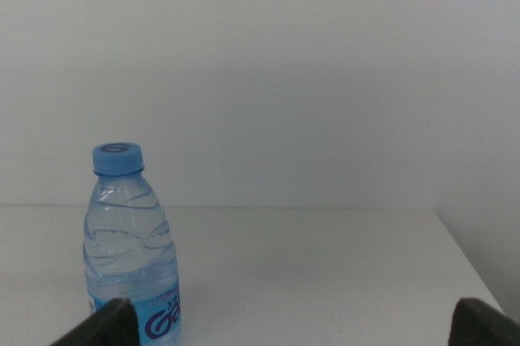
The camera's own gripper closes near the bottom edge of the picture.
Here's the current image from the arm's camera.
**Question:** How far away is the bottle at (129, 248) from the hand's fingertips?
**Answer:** About 24.4 centimeters from the bottle at (129, 248).

